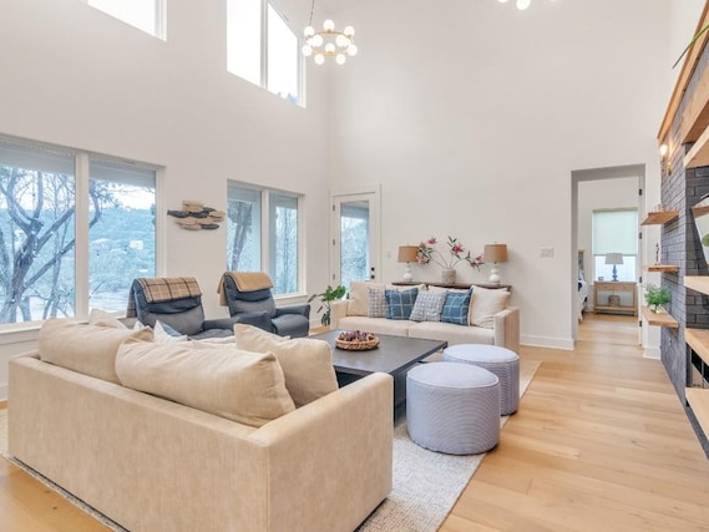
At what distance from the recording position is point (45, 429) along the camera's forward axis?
2.00m

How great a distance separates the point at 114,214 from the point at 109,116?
0.96 m

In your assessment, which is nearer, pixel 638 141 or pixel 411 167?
pixel 638 141

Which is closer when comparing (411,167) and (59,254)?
(59,254)

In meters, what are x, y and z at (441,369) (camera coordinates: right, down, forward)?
(0.55, 0.65, 2.62)

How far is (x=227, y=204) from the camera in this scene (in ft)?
17.6

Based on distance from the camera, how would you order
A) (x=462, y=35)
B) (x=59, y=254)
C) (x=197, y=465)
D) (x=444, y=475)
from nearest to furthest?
(x=197, y=465) < (x=444, y=475) < (x=59, y=254) < (x=462, y=35)

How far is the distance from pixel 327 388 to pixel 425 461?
3.37 ft

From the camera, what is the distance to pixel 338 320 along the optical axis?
499cm

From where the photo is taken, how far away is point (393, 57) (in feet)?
21.0

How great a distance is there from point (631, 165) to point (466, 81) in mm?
2350

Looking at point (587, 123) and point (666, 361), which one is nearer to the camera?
point (666, 361)

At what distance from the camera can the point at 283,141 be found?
6125 mm

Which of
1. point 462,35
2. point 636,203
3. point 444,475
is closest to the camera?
point 444,475

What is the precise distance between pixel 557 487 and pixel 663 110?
14.9ft

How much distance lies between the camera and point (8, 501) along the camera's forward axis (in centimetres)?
191

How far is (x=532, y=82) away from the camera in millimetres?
5395

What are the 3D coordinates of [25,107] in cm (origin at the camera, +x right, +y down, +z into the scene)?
(-275, -132, 340)

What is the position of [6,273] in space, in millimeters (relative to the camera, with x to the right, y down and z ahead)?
(-2933, 63, 3426)

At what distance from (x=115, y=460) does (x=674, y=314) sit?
4304 millimetres

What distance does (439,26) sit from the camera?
5995 millimetres

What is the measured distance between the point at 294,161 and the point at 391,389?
505 cm

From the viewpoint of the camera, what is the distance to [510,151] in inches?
219
